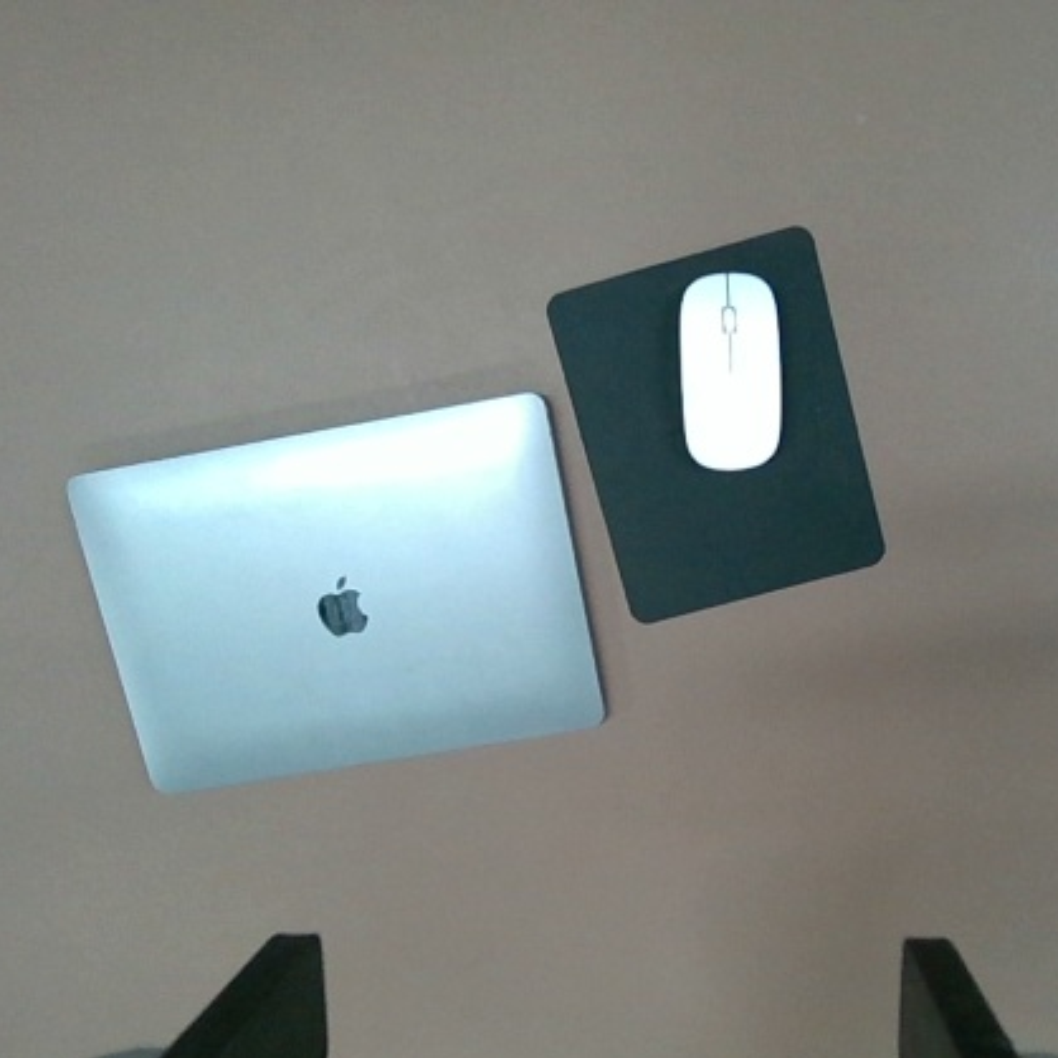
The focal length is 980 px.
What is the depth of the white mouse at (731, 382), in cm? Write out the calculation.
True size ≈ 11.2 cm
Edges: (726, 273), (735, 468)
Size in the image = √((735 - 726)² + (468 - 273)²) = 195 px
Depth = focal length · true size / size in the image = 980 · 11.2 / 195 = 56.3 cm
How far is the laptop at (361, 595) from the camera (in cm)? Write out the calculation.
True size ≈ 30.5 cm
Edges: (111, 642), (574, 557)
Size in the image = √((574 - 111)² + (642 - 557)²) = 471 px
Depth = focal length · true size / size in the image = 980 · 30.5 / 471 = 63.5 cm
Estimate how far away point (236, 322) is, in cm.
59.4
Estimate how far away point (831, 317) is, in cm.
59.1
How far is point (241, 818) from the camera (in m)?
0.656
